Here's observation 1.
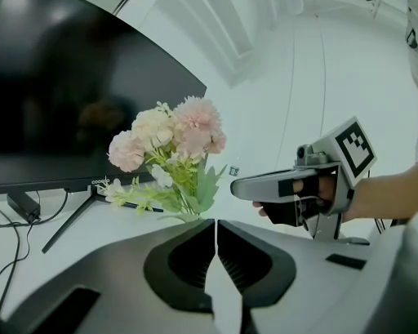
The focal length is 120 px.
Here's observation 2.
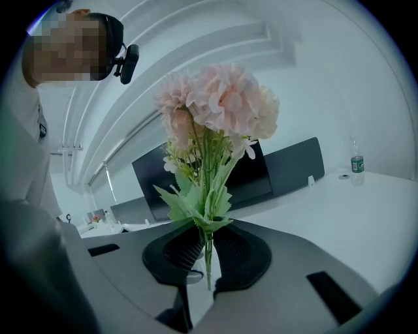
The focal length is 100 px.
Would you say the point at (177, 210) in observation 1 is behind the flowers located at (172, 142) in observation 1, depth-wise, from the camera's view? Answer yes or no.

Yes

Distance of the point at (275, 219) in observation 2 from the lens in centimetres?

33.0 cm

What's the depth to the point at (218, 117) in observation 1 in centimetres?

14.4 cm

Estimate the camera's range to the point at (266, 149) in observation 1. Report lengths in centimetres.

96.1 cm

